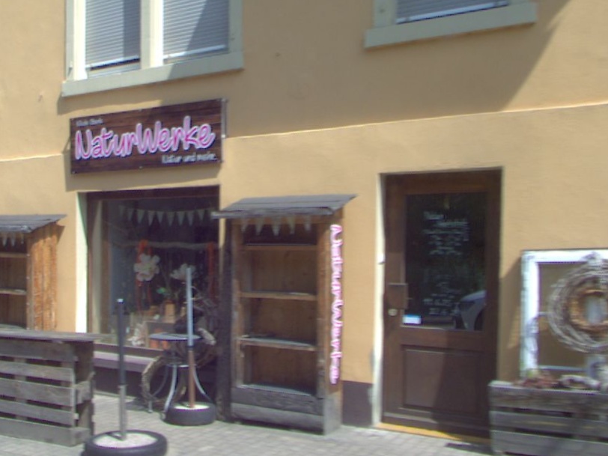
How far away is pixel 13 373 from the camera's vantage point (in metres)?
5.75

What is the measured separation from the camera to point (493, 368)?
20.3 ft

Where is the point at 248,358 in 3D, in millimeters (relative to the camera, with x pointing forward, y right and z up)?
(6649, -513, -1134)

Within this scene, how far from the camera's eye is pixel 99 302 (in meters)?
8.20

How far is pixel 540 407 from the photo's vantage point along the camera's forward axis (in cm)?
544

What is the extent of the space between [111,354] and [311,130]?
319 centimetres

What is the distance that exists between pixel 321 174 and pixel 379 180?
52cm

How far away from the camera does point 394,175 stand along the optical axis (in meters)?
6.52

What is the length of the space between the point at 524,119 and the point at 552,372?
1.81 meters

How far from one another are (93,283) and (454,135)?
4.23 meters

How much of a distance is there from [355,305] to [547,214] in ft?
5.41

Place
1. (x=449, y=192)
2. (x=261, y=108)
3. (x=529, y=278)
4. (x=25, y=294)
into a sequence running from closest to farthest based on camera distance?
(x=529, y=278), (x=449, y=192), (x=261, y=108), (x=25, y=294)

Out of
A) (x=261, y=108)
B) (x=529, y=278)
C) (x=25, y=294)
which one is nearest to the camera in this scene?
(x=529, y=278)

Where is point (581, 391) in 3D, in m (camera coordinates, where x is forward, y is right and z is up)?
(5.41, 1.85, -1.09)

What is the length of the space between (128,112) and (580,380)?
15.9ft

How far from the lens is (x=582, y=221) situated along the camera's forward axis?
5.78 m

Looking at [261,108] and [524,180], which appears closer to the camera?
[524,180]

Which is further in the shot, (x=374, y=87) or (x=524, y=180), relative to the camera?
(x=374, y=87)

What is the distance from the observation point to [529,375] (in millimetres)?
5602

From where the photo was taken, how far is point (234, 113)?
23.1 ft

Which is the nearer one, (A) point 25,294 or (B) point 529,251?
(B) point 529,251

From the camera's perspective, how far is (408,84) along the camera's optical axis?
639 cm

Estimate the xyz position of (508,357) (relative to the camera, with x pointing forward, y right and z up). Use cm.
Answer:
(593, 152, -96)
